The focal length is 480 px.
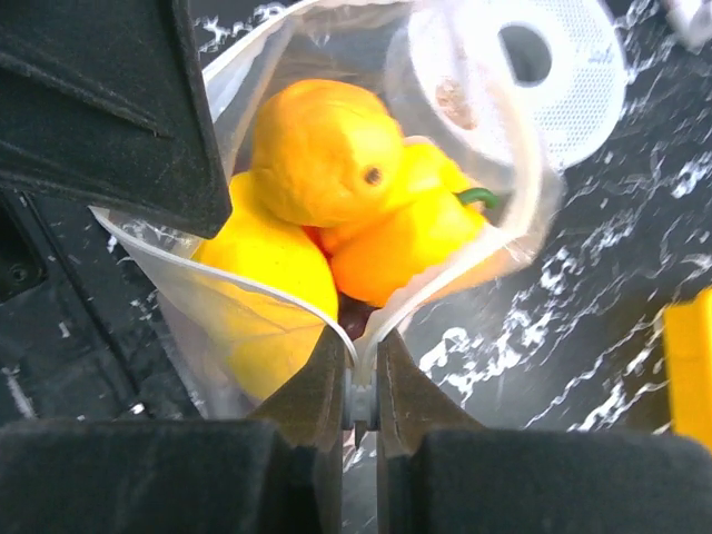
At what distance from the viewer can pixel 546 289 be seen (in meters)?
0.44

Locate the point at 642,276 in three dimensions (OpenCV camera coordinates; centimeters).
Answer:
(28.4, 0.9, 46.7)

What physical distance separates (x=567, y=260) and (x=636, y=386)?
13.7 centimetres

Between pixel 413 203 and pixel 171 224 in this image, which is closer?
pixel 171 224

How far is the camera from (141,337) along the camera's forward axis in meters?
0.36

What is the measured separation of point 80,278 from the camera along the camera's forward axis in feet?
1.17

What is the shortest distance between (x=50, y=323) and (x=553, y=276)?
41.5cm

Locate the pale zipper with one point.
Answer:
(229, 278)

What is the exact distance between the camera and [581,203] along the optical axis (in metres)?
0.46

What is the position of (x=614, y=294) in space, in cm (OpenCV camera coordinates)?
(25.0, 2.6, 45.6)

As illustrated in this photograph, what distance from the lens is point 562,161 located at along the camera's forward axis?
1.262 feet

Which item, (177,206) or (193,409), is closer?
(177,206)

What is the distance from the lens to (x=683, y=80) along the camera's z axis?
0.52 m

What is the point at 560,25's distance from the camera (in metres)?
0.40

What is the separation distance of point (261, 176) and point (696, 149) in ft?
1.72

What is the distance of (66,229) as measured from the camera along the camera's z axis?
359mm

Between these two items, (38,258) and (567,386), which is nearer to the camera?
(38,258)

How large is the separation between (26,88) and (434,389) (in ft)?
0.33
